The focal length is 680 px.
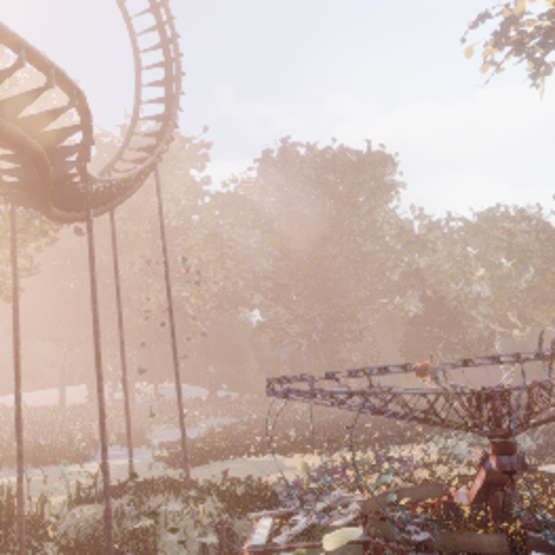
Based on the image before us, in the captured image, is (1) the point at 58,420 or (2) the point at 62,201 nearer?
(2) the point at 62,201

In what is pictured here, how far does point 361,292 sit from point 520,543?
61219 mm

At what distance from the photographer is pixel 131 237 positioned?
70403 mm

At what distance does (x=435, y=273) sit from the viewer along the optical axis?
239ft

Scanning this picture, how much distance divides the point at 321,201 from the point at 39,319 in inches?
1269

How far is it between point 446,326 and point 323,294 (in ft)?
47.0

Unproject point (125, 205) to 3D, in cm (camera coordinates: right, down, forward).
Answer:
(-1716, -815, 7330)

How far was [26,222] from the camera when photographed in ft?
94.3

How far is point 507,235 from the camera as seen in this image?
80.5m

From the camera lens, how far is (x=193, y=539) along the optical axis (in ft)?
66.7

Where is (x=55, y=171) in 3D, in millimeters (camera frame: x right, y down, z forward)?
(-4959, -2352, 14255)

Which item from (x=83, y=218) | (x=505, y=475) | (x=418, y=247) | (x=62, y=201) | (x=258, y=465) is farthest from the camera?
(x=418, y=247)

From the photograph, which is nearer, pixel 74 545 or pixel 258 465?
pixel 74 545

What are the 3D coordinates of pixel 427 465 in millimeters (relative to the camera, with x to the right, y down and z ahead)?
(5260, 6787, 29386)

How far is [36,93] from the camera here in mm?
10610

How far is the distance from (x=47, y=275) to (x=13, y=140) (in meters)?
56.8

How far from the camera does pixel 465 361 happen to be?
1269 centimetres

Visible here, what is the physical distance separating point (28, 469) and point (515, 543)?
27344 mm

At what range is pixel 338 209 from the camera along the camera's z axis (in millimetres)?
74078

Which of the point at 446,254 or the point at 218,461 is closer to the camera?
the point at 218,461

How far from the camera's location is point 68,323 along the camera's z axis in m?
69.4

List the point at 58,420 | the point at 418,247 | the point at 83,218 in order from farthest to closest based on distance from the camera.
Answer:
1. the point at 418,247
2. the point at 58,420
3. the point at 83,218

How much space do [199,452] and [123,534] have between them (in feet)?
50.9
